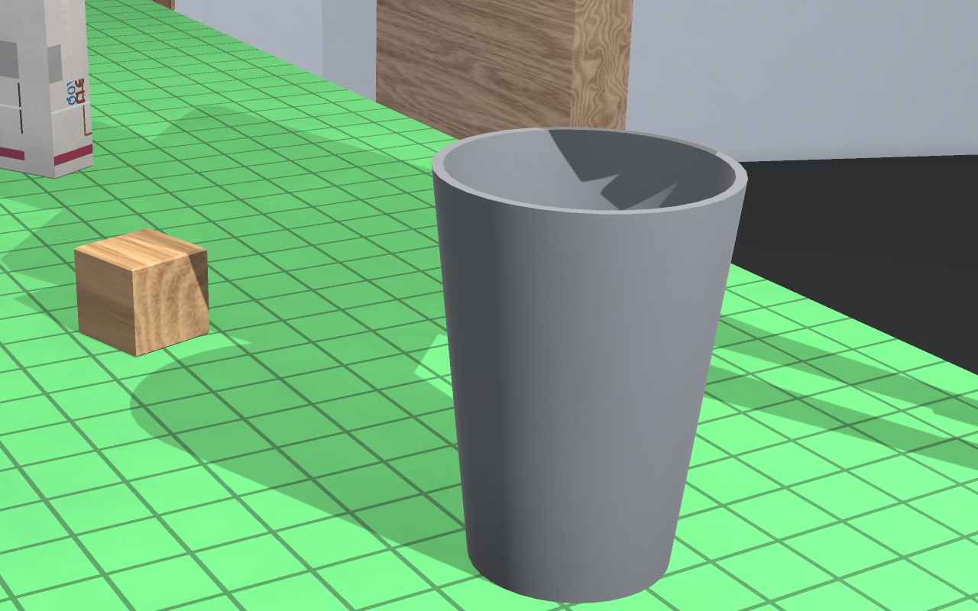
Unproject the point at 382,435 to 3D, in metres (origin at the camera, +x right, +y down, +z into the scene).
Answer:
(-0.035, 0.042, 0.542)

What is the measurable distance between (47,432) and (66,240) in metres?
0.197

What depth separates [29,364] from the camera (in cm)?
58.8

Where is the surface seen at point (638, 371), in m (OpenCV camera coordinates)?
(0.037, 0.017, 0.418)

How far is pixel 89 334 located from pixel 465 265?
0.240 meters

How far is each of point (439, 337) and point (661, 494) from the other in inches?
7.77

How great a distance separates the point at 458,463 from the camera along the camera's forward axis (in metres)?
0.524

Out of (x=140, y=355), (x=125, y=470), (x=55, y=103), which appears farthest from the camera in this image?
(x=55, y=103)

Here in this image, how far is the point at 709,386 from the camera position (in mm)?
588

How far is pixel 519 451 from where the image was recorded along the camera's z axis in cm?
43.0

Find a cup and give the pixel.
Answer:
(580,345)

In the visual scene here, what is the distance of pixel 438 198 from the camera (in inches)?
16.79

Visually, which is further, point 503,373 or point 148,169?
point 148,169

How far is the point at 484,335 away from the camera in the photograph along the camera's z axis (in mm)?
423

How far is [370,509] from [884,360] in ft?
0.729

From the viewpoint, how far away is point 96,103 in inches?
37.10

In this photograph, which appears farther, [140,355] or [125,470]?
[140,355]

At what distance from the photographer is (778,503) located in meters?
0.506
